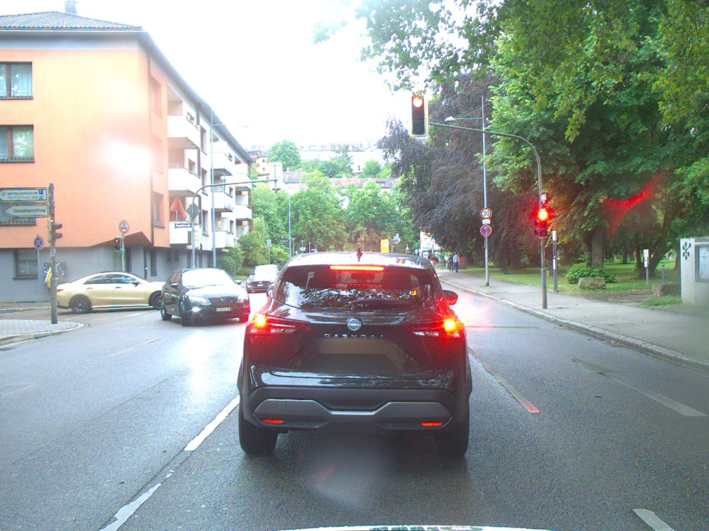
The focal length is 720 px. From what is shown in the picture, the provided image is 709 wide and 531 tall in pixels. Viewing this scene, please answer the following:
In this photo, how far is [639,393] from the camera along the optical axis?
336 inches

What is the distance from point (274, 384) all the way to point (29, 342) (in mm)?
13462

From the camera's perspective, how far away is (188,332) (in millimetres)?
16856

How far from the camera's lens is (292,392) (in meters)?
5.06

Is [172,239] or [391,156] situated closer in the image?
[172,239]

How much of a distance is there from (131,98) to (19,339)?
65.3 feet

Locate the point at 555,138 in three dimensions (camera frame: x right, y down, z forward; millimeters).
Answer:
(9534, -5773, 33521)

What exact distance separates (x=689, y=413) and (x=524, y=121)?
26817 mm

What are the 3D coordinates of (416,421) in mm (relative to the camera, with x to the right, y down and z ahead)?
(442, 1062, 5102)

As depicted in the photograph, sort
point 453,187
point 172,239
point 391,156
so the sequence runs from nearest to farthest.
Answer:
point 172,239 < point 453,187 < point 391,156

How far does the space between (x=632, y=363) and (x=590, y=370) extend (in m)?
1.11

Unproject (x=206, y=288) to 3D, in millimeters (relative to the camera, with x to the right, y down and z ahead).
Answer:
(-3849, 568, 18888)

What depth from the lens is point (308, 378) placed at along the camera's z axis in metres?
5.08

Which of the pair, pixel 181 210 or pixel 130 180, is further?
pixel 181 210

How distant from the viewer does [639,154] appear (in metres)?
31.6

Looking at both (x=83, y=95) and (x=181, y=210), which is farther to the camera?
(x=181, y=210)

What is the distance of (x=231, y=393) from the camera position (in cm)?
858

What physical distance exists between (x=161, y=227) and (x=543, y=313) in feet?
74.1

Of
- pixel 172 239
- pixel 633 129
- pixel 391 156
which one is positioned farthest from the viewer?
pixel 391 156

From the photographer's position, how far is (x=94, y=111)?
111ft

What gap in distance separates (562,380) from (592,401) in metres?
1.45

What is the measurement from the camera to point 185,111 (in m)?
44.0

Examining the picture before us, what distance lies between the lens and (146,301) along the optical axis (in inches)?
1049
